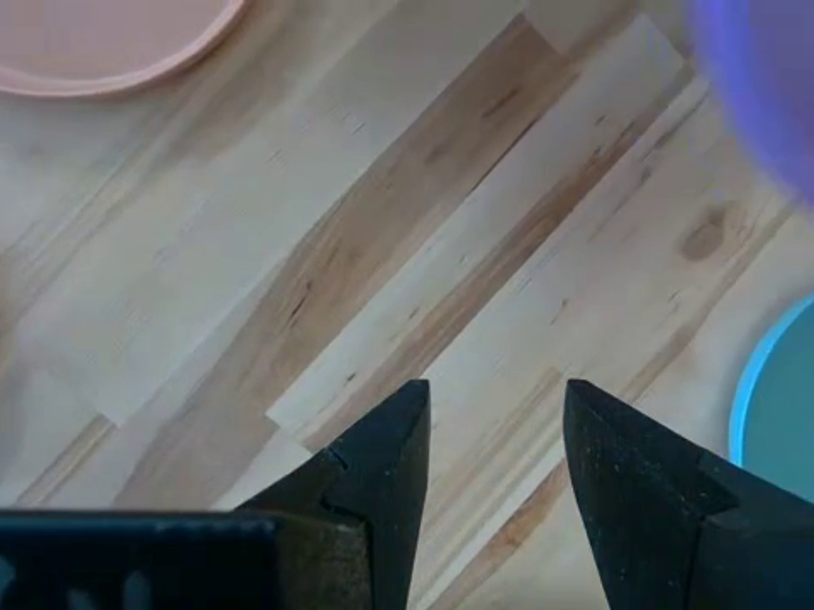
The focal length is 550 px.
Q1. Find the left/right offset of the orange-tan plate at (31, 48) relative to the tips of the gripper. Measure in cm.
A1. That's 19.3 centimeters to the left.

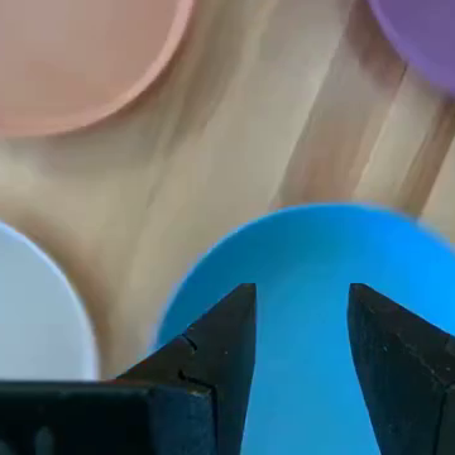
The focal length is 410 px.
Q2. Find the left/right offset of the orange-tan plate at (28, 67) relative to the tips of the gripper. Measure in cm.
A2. That's 15.1 centimeters to the left.

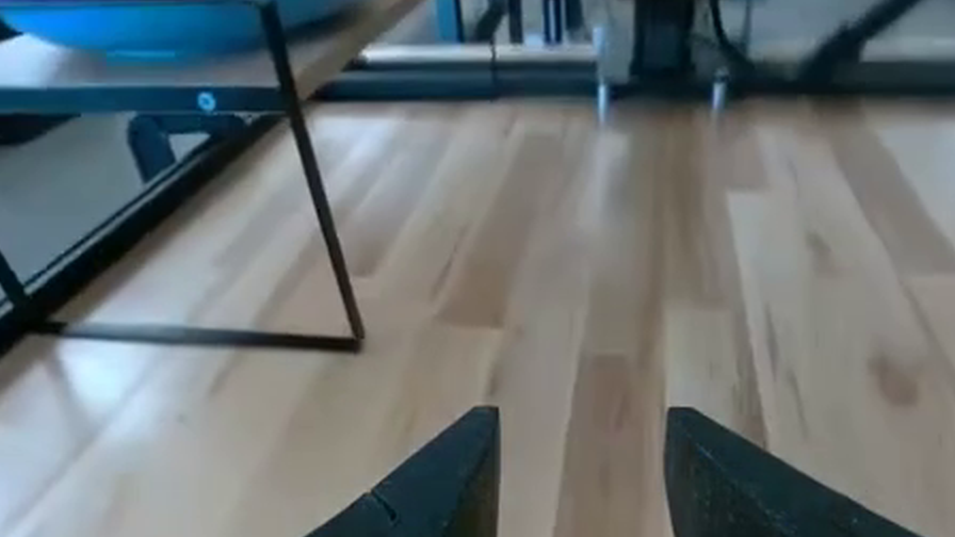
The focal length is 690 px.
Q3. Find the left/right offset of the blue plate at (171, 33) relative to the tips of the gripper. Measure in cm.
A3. That's 16.2 centimeters to the left.

